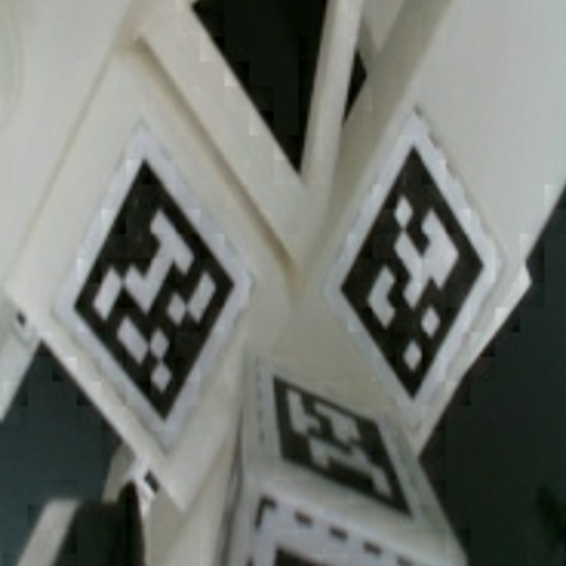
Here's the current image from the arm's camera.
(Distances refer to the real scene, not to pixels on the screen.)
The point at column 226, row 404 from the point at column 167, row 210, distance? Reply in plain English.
Around 2.5 centimetres.
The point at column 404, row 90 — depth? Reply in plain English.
Its depth is about 9.5 centimetres.
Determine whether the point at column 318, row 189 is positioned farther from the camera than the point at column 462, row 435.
no
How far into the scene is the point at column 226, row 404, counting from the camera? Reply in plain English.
Roughly 10.2 centimetres.
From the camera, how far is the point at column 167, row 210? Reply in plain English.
That's 9.6 centimetres.
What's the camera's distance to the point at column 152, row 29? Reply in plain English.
Maybe 9.5 centimetres.
